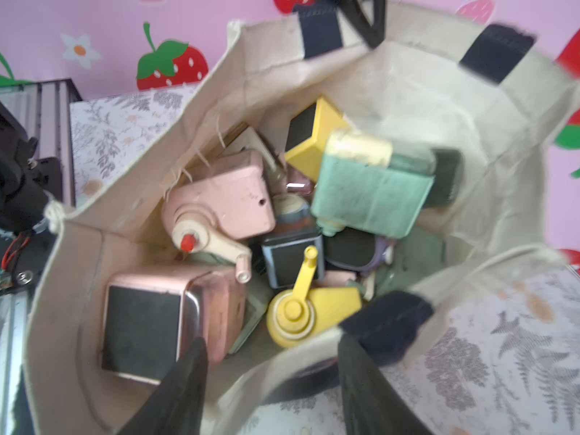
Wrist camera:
Which is nearest the camera out of the spot at pixel [323, 152] and the spot at pixel [43, 117]? Tell me briefly.
Answer: The spot at pixel [323, 152].
How far off is the spot at pixel [253, 30] from whoever took this picture? Tell me briefly.
Answer: I'd estimate 0.156 m.
Check if the spot at pixel [279, 162] is closer to camera than the spot at pixel [537, 347]. Answer yes or no.
Answer: yes
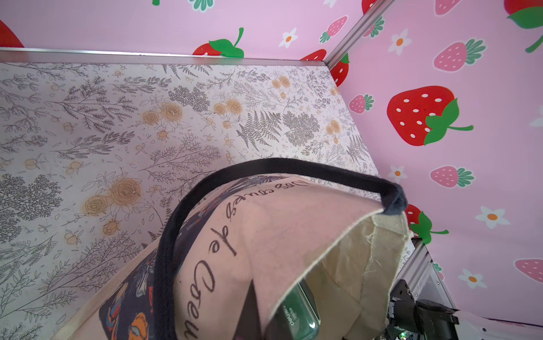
Which is nearest the camera out of the spot at pixel [237, 14] and the spot at pixel [389, 273]? Tell me briefly.
Answer: The spot at pixel [389, 273].
How far off is the spot at pixel [469, 147] from whoever took this picture? Tell me briefly.
Answer: I'd estimate 0.538 m.
Check if the spot at pixel [487, 116] is closer to camera than the spot at pixel [79, 99]. Answer yes or no.
Answer: no
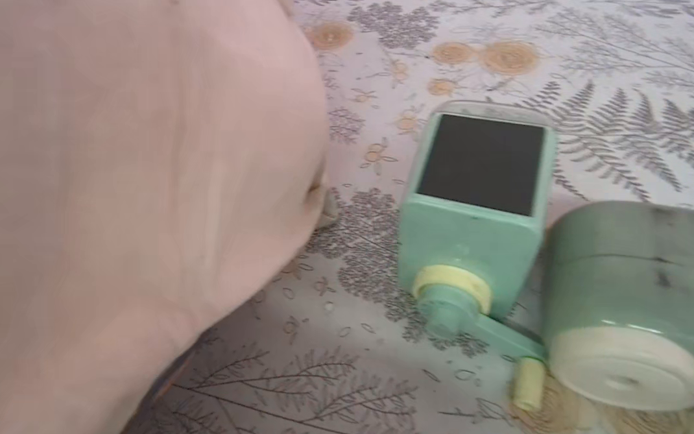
Which is nearest the camera out of the spot at pixel [128, 2] and the spot at pixel [441, 340]? Tell me briefly.
Answer: The spot at pixel [128, 2].
How far off is the spot at pixel [366, 292] from whoever took this picture? Tell me briefly.
Answer: I'd estimate 0.250 m.
Check if the spot at pixel [578, 335] is closer to camera than the spot at pixel [269, 325]. Answer yes or no.
Answer: yes
